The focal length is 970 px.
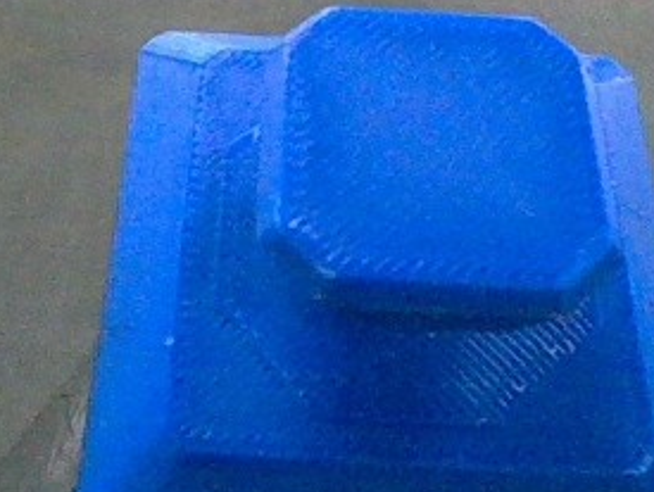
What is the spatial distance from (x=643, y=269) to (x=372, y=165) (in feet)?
0.081

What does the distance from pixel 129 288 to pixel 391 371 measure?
19 mm

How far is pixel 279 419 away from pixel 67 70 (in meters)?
0.597

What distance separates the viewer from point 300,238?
0.199 ft

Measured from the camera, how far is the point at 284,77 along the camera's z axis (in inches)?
2.65

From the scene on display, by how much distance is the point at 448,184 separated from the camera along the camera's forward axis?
0.064 meters

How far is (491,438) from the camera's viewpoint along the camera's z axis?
0.067 metres

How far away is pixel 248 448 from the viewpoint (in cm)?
6.5

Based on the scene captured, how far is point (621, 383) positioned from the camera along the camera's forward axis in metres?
0.069

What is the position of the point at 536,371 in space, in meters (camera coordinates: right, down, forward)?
(0.014, 0.009, 0.068)

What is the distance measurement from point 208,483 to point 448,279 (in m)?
0.022

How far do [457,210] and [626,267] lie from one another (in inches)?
0.68

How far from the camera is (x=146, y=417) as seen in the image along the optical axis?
0.065 metres

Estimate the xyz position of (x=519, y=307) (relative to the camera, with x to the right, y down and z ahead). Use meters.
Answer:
(0.012, 0.004, 0.062)

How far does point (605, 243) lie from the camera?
0.205ft

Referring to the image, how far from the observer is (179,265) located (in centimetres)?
6.9

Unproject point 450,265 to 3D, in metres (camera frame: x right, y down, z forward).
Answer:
(0.008, 0.001, 0.061)
